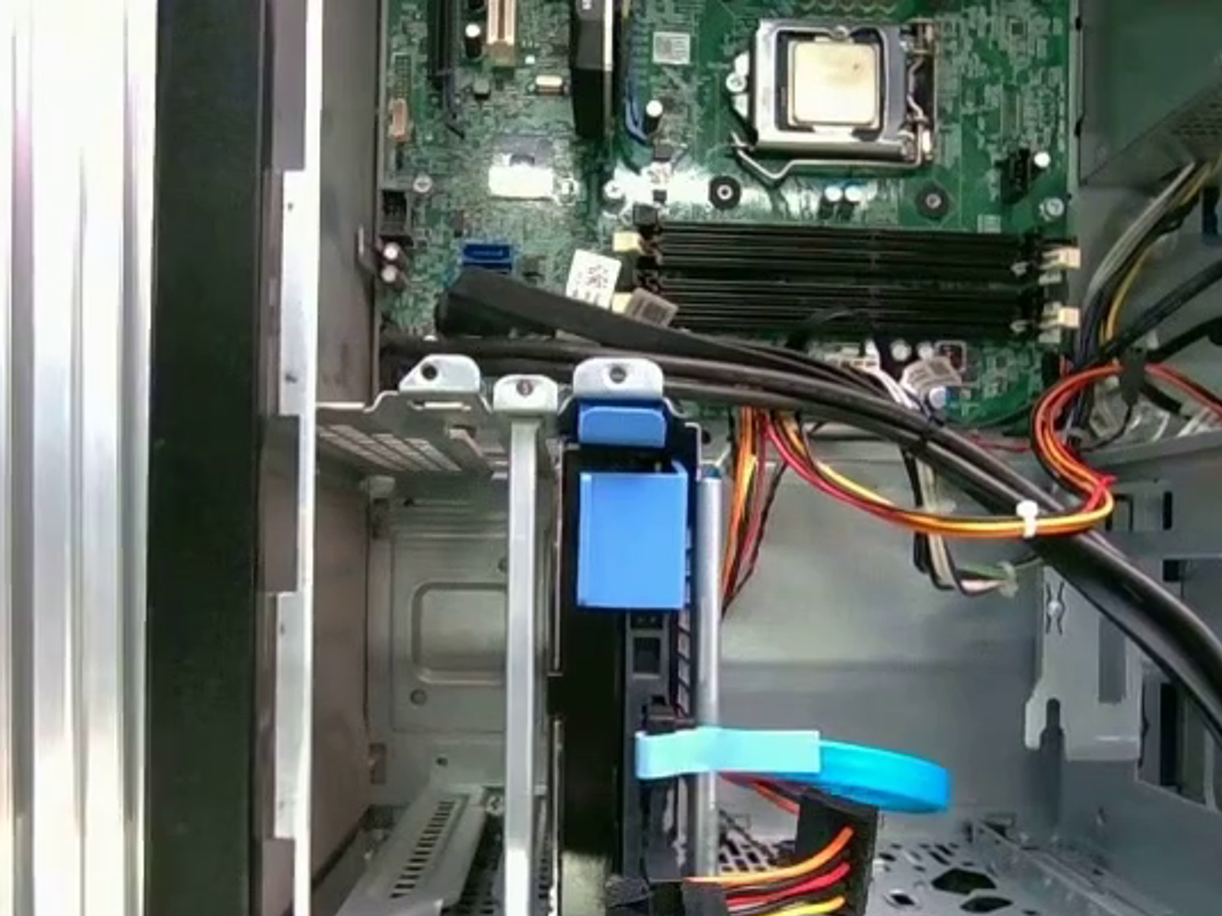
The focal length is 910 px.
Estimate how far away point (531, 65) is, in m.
0.314
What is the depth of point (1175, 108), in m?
0.279
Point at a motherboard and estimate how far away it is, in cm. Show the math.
Location: (752, 170)
Endpoints: (382, 211), (1067, 211)
Apparent size = 1067 - 382 = 685 px
Real size ≈ 24.2 cm
Distance from the camera = focal length · real size / apparent size = 910 · 24.2 / 685 = 32.1 cm
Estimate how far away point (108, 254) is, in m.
0.325
